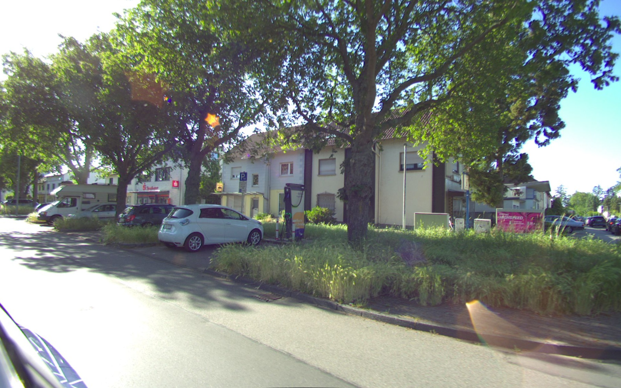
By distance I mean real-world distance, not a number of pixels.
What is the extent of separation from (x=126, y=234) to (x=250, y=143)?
24.8ft

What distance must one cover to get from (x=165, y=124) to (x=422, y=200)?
1680 centimetres

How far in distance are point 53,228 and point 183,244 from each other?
44.0 feet

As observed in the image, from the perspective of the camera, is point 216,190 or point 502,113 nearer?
point 502,113

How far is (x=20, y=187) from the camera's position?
1958 inches

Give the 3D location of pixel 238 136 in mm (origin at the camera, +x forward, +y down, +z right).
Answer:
(14148, -2385, -2940)

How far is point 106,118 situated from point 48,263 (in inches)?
400

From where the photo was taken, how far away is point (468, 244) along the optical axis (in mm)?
9120

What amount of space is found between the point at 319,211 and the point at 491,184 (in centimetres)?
1179

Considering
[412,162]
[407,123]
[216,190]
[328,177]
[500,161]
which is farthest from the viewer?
[216,190]

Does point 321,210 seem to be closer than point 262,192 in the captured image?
Yes

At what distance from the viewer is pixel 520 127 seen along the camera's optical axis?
633 inches

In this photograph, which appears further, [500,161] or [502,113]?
[500,161]

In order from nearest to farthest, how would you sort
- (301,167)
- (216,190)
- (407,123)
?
(407,123)
(301,167)
(216,190)

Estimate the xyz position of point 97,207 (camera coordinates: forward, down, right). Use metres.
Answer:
(20.88, 0.93, -13.46)

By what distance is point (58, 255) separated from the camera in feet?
30.4

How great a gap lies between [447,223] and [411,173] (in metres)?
9.53

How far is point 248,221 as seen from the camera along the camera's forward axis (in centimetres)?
1237

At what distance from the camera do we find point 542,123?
59.0 ft

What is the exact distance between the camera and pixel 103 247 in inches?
450

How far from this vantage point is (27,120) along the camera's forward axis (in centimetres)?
1569

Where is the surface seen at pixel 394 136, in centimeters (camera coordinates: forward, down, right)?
(1180, -200, 325)

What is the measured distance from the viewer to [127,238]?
1168cm
